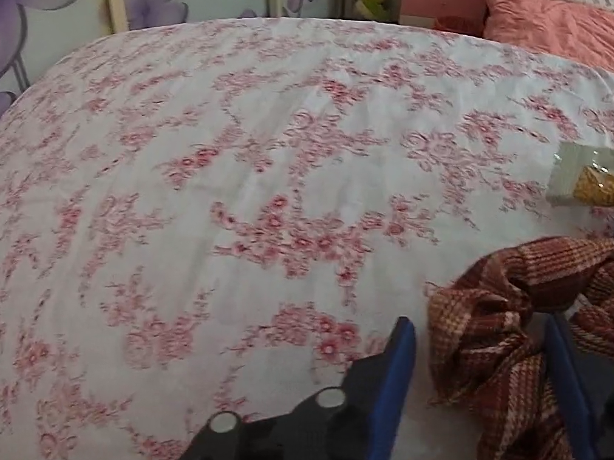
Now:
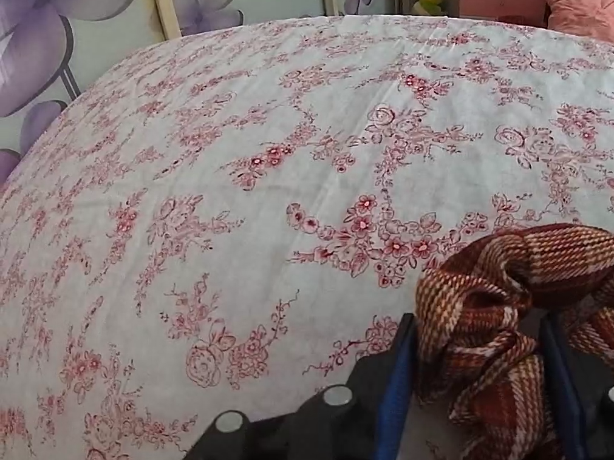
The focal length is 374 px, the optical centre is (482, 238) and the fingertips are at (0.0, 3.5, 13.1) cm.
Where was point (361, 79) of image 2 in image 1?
[286, 83]
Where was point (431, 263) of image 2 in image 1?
[331, 256]
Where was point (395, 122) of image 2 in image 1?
[311, 126]
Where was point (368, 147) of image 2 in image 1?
[285, 150]
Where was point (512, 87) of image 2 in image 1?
[425, 93]
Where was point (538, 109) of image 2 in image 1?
[446, 115]
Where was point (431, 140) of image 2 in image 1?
[342, 144]
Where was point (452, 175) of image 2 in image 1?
[357, 176]
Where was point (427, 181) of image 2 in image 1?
[334, 182]
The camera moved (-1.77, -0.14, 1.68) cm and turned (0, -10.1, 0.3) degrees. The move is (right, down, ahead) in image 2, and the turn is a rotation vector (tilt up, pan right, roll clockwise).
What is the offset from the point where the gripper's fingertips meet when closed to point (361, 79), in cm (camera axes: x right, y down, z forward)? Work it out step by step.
Same point in image 1: (286, 83)
Lens distortion: too large to triangulate
Depth by eye ≈ 23.9 cm
Right of the camera ≈ -8.6 cm
Down from the camera ≈ -11.3 cm
From the fingertips = (right, down, depth) - fingertips = (-8.6, -11.3, 23.9) - (0.0, 3.5, 13.1) = (-8.6, -14.8, 10.8) cm
Between the fingers? no
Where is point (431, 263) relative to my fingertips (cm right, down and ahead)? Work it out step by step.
Same point in image 1: (331, 256)
Lens distortion: too large to triangulate
Depth by eye ≈ 14.7 cm
Right of the camera = (x - centre x) · depth / focal length = (431 - 482) · 14.7 / 374 = -2.0 cm
Down from the camera = (y - centre y) · depth / focal length = (263 - 238) · 14.7 / 374 = 1.0 cm
From the fingertips = (right, down, depth) - fingertips = (-2.0, 1.0, 14.7) - (0.0, 3.5, 13.1) = (-2.0, -2.5, 1.6) cm
Between the fingers? no
